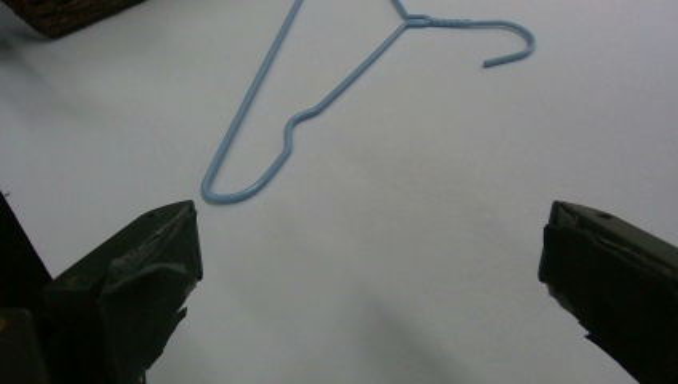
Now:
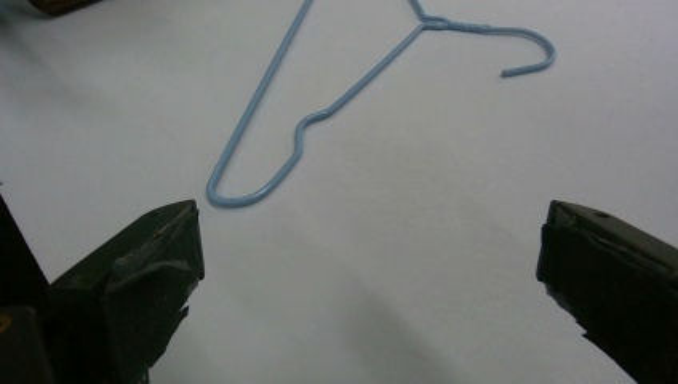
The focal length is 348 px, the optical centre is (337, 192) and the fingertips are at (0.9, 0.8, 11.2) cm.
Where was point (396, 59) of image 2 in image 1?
[380, 57]
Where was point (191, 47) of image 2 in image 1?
[184, 57]
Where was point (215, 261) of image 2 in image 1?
[212, 261]
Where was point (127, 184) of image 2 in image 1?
[126, 188]
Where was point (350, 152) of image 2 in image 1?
[339, 146]
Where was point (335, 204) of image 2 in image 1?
[325, 195]
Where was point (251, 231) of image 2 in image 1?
[246, 224]
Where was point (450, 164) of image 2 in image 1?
[436, 153]
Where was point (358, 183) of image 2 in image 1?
[347, 175]
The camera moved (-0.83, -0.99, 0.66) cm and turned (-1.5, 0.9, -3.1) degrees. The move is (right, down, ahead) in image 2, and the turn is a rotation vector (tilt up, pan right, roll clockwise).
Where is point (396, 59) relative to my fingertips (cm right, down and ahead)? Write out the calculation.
In image 1: (380, 57)
Lens distortion: small, but there's too little parallax to triangulate reliably
Estimated depth ≈ 25.0 cm
Right of the camera = (x - centre x) · depth / focal length = (396 - 337) · 25.0 / 348 = 4.2 cm
Down from the camera = (y - centre y) · depth / focal length = (59 - 192) · 25.0 / 348 = -9.6 cm
Offset = (right, down, depth) - fingertips = (4.2, -9.6, 25.0) - (0.9, 0.8, 11.2) = (3.3, -10.4, 13.8) cm
Between the fingers? no
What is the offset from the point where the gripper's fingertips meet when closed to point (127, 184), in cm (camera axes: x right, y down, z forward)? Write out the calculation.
In image 1: (126, 188)
Lens distortion: small
Without the rotation = (126, 188) rotated by (1.5, -0.9, 3.1) degrees = (119, 167)
Parallax in y = 167 - 184 = -17 px
Pixels from centre = 167 - 192 = -25 px
Depth = (focal length · move down - pixels from centre · move ahead) / parallax = (348 · (-0.99) - (-25) · 0.66) / (-17) = (-344.52 - (-16.5)) / (-17) = -328.02 / (-17) = 19.3 cm
Right of the camera ≈ -11.8 cm
Down from the camera ≈ -0.5 cm
Offset = (right, down, depth) - fingertips = (-11.8, -0.5, 19.3) - (0.9, 0.8, 11.2) = (-12.7, -1.3, 8.1) cm
Between the fingers? no
